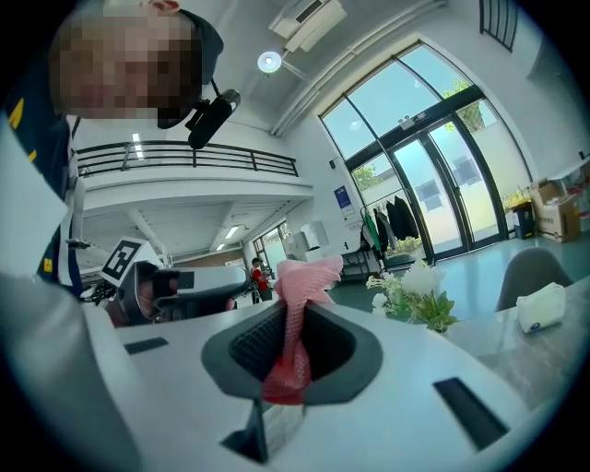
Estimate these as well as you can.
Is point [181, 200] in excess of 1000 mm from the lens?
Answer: Yes.
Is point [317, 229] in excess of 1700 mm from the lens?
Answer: Yes.
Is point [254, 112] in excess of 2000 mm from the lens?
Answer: Yes.
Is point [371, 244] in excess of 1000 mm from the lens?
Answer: Yes.
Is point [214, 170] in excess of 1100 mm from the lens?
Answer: Yes.
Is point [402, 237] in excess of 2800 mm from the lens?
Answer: No.
